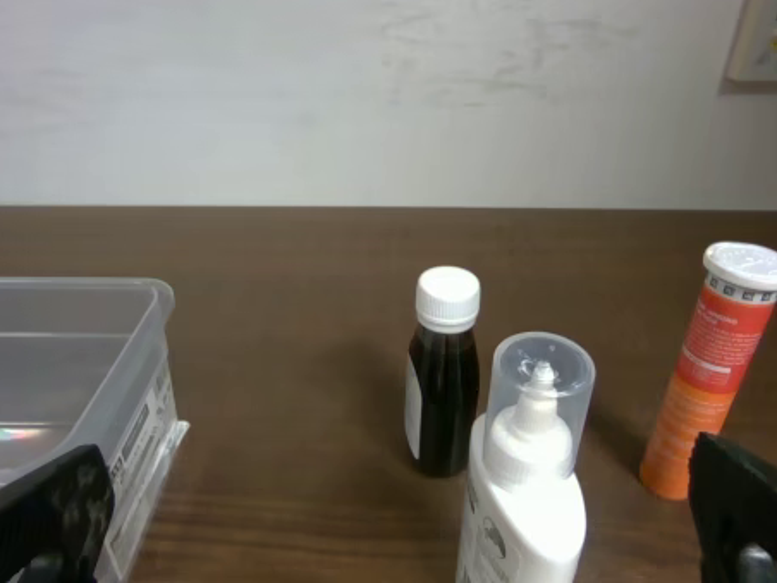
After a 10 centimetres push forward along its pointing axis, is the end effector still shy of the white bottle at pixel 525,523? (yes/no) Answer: no
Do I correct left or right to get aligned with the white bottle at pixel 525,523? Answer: right
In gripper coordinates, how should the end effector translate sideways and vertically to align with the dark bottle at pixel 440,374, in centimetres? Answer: 3.0 centimetres right and 8.7 centimetres down
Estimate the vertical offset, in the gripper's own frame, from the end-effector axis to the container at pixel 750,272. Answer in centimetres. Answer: 2.3 centimetres down
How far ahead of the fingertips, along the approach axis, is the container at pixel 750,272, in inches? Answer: 5.3 inches
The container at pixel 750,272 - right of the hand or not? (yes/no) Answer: yes
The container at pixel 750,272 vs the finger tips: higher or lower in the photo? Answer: higher
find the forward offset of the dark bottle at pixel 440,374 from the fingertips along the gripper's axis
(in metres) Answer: 0.155 metres
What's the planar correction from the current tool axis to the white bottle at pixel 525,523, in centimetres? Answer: 4.5 centimetres right and 6.9 centimetres down
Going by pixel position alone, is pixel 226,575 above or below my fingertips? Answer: below
